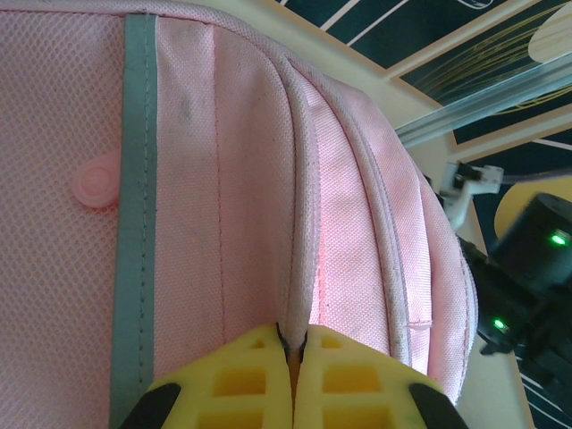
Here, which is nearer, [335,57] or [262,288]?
[262,288]

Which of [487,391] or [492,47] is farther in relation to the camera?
[487,391]

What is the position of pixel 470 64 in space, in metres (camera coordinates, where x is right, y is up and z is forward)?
(0.309, 0.252, 0.580)

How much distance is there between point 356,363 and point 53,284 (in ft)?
0.267

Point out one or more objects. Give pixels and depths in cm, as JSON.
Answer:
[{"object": "bag", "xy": [224, 179], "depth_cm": 11.6}]

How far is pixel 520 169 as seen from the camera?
0.673 meters

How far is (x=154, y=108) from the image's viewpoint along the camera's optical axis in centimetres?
10.9

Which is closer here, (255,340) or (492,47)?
(255,340)

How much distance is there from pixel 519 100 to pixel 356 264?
735 millimetres

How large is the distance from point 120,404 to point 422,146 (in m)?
0.821

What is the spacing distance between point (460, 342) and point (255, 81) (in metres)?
0.129

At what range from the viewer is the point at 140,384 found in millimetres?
89

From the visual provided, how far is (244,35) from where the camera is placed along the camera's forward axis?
0.118m

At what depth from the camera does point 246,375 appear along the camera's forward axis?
0.233ft

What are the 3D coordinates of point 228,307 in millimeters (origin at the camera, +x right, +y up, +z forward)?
(-17, -27, 105)

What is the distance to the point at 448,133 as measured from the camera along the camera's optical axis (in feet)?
2.507

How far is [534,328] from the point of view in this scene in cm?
26.9

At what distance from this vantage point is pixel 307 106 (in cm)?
11.0
